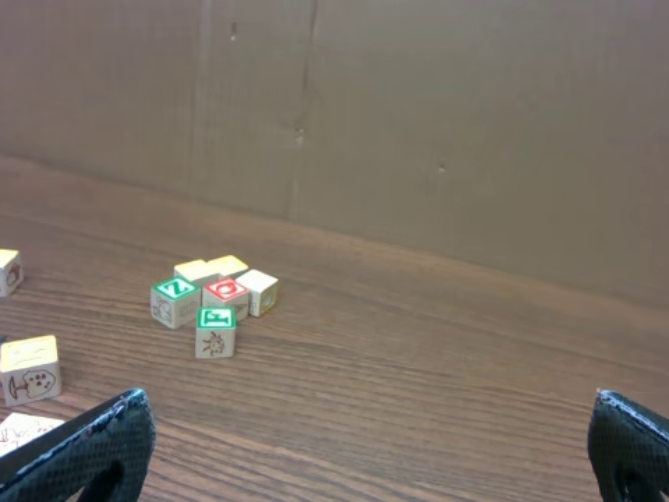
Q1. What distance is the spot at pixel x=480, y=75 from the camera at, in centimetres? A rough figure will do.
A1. 53 cm

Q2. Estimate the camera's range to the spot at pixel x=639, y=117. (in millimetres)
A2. 507 mm

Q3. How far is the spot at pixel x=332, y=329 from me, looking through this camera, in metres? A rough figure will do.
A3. 0.44 m

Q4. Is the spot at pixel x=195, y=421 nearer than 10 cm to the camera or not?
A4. no

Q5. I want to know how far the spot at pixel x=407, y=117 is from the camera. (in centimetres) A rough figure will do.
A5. 57 cm

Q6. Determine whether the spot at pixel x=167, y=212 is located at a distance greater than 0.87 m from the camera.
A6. no

